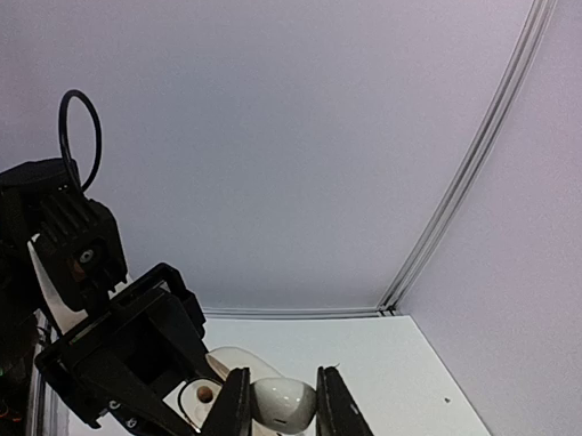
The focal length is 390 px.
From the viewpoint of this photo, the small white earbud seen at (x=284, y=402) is 8 cm away.
